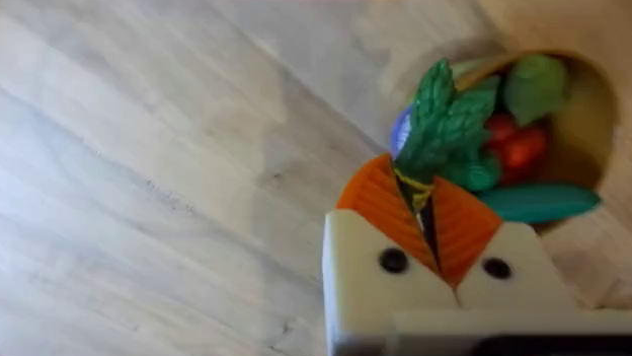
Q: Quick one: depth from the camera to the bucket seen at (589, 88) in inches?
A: 10.7 inches.
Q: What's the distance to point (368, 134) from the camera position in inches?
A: 12.8 inches.
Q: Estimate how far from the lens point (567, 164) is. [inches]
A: 11.5 inches.
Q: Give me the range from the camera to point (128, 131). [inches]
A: 11.6 inches.
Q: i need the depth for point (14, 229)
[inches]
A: 11.8 inches.
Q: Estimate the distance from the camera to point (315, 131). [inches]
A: 12.5 inches.
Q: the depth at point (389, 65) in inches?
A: 12.3 inches.
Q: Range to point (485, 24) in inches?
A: 12.5 inches.
